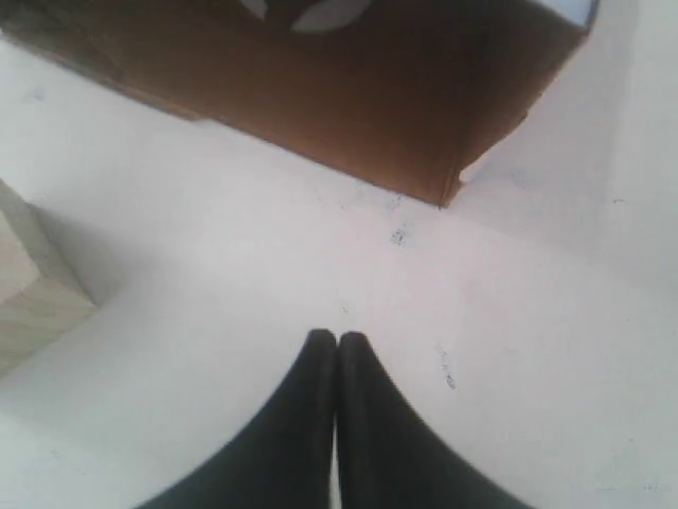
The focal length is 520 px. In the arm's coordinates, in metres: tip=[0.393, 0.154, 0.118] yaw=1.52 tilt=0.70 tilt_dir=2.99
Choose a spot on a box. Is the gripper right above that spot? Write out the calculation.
Box: at (394, 98)
Spot straight below the gripper: (306, 392)
Gap right in the image: about 0.041 m
Gap up in the image: about 0.148 m
Image right, in the arm's axes = (cos(yaw), sin(yaw)) = (cos(1.52), sin(1.52)) = (0.051, 0.999)
Image up, in the arm's axes = (-sin(yaw), cos(yaw)) = (-0.999, 0.051)
Move = gap right * image right + gap up * image up = 0.041 * (0.051, 0.999) + 0.148 * (-0.999, 0.051) = (-0.146, 0.049) m
New position = tip + move = (0.393, 0.154) + (-0.146, 0.049) = (0.247, 0.203) m
Distance to move = sqrt((-0.146)^2 + 0.049^2) = 0.154 m
Lined up (within 0.02 m)? 0.154 >= 0.02, so no
